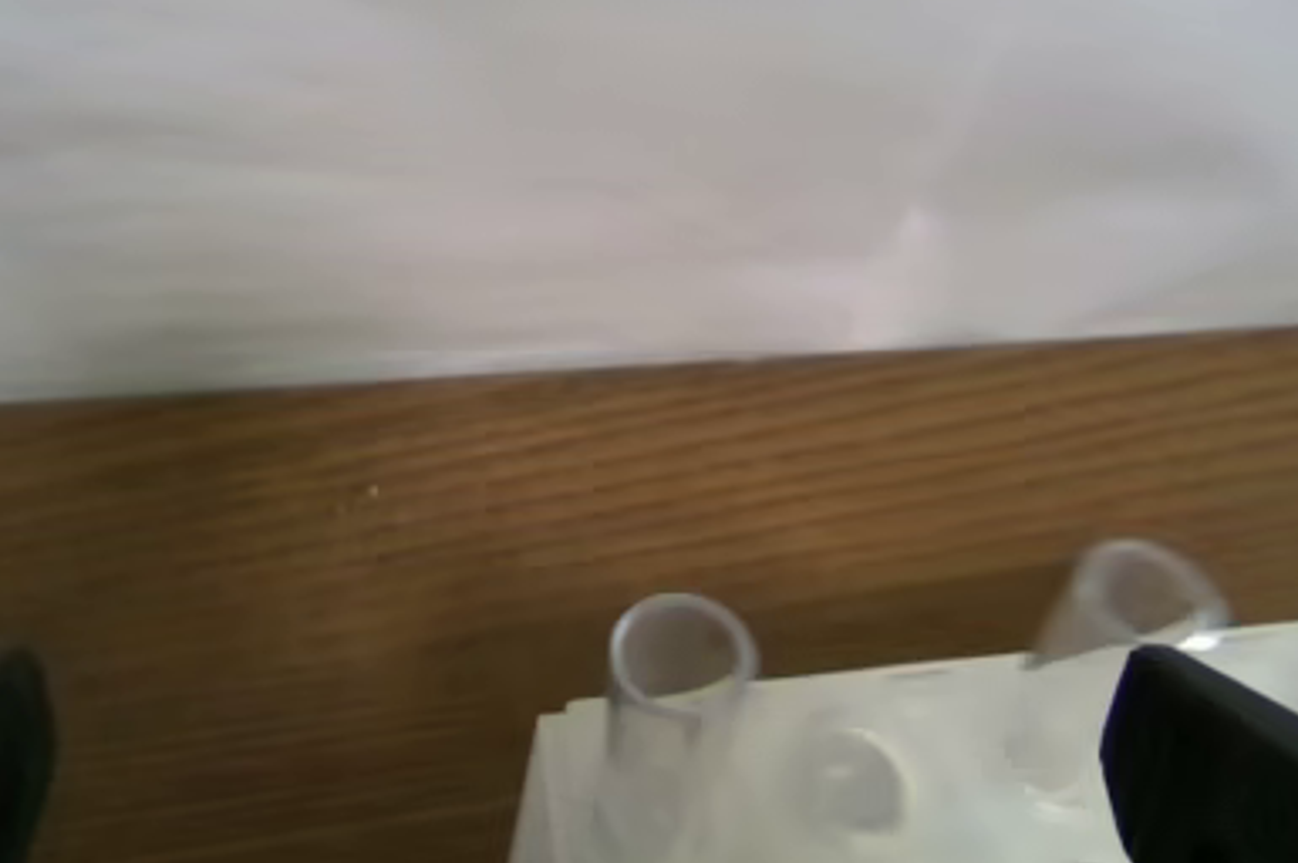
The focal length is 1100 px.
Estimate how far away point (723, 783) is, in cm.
16.0
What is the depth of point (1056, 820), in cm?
16.2
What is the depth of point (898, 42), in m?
0.268
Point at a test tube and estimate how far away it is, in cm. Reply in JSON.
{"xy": [672, 766], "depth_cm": 16.1}
